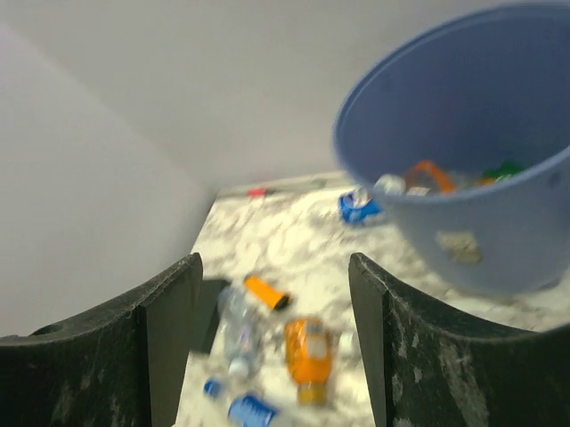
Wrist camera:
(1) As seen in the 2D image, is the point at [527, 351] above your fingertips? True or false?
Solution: False.
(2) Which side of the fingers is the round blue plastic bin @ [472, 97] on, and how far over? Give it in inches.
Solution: Something like 9.2 inches right.
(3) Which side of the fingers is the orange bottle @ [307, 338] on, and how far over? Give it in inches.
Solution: Something like 1.4 inches right.
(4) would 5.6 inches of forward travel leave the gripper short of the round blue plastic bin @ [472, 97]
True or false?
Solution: True.
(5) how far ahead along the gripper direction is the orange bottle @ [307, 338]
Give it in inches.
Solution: Approx. 4.3 inches.
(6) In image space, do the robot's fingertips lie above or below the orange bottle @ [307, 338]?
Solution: In the photo, the robot's fingertips are above the orange bottle @ [307, 338].
